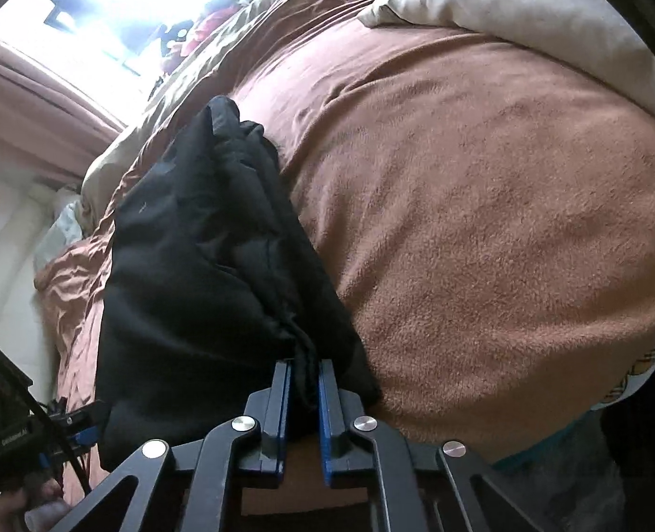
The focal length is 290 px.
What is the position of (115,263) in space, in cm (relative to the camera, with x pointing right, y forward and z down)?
(-17.3, 20.2, -0.6)

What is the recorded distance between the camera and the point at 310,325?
13.9cm

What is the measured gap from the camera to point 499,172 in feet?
0.38

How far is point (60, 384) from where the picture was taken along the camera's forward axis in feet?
2.21

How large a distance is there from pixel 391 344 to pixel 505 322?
0.05m

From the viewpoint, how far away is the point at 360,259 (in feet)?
0.49

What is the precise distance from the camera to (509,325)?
9.4 cm

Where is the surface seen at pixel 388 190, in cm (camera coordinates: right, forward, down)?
(3.2, 15.4, -4.0)

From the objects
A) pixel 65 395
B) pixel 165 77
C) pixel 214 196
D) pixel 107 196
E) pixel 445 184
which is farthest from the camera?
pixel 165 77

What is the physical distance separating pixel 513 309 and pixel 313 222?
12.4 centimetres

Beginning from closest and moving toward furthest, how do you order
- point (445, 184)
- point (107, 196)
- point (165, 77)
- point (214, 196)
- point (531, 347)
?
point (531, 347) < point (445, 184) < point (214, 196) < point (107, 196) < point (165, 77)

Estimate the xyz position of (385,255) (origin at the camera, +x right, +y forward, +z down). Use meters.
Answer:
(0.027, 0.140, -0.005)

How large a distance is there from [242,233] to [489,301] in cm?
13.5

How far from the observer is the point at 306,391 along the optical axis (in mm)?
112

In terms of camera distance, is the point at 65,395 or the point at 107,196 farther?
the point at 107,196

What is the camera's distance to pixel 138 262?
0.19 meters

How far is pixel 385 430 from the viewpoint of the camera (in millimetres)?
78

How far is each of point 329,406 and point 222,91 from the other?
2.796 ft

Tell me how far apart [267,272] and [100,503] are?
12.8 cm

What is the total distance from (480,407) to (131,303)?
0.21 metres

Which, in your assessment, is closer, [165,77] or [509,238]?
[509,238]

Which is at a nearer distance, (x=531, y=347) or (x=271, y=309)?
(x=531, y=347)

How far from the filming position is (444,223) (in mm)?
125
